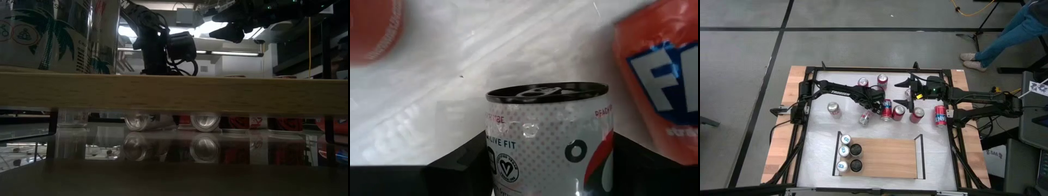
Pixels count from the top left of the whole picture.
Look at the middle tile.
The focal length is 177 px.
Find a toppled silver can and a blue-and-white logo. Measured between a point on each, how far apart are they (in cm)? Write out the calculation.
Toppled silver can: at (548, 135), depth ≈ 5.8 cm
Blue-and-white logo: at (657, 82), depth ≈ 7.7 cm
Gap in the image plane ≈ 5.5 cm
Depth gap = 7.7 - 5.8 = 1.9 cm
Distance = sqrt(gap in the image plane^2 + depth gap^2) = sqrt(5.5^2 + 1.9^2) = 5.8 cm
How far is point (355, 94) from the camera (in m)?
0.105
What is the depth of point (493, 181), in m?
0.074
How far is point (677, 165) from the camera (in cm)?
5.8
